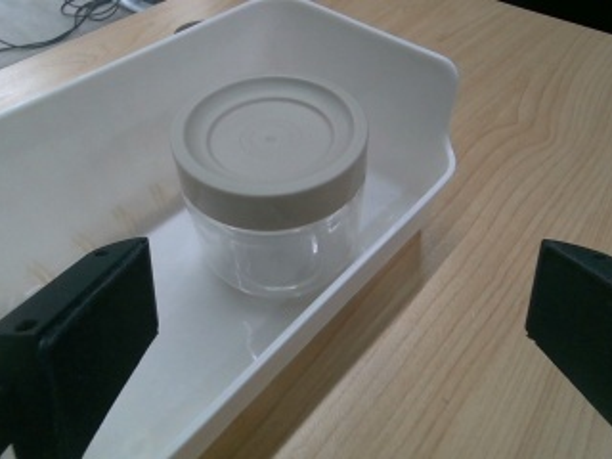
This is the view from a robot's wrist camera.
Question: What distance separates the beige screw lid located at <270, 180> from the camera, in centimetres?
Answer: 15.0

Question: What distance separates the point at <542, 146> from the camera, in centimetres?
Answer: 29.3

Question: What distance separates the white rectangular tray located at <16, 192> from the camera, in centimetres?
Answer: 18.9

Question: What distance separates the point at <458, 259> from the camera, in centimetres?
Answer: 23.4

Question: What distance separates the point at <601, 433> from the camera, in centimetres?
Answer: 17.8

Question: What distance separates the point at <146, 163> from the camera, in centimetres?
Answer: 23.3

